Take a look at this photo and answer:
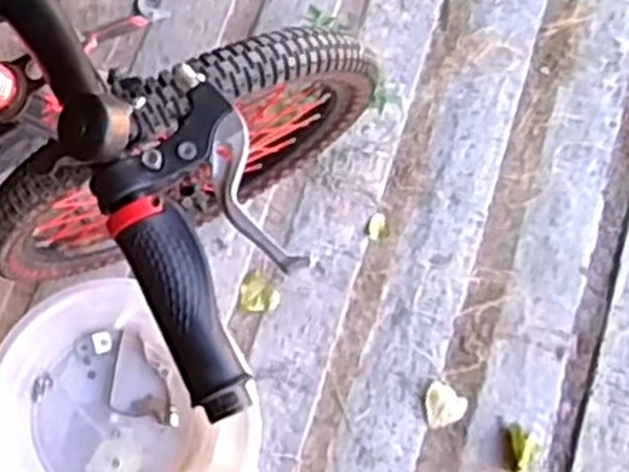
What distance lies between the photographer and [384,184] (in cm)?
134.7

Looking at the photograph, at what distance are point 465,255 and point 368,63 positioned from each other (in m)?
0.47

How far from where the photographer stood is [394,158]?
136.1cm

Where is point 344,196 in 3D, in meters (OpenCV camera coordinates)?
(0.037, -0.061, 1.321)

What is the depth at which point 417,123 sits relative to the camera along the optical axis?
1385 millimetres

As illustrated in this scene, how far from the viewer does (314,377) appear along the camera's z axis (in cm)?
124.7

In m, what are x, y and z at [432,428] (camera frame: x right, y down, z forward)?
(0.146, 0.255, 1.315)

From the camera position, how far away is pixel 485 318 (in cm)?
138.3

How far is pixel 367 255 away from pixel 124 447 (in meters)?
0.43

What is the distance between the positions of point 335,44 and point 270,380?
0.51 meters

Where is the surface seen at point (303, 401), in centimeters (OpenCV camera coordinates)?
(-2.5, 22.3, 127.6)

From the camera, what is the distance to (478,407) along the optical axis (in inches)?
52.45

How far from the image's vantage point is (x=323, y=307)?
126.5 cm

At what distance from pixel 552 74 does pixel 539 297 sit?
1.085 ft

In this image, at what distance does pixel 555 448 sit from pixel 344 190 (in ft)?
1.42

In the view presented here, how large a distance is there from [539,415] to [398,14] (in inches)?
23.81

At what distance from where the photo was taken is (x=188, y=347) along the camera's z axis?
0.41 m

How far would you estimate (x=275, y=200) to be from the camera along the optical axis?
51.71 inches
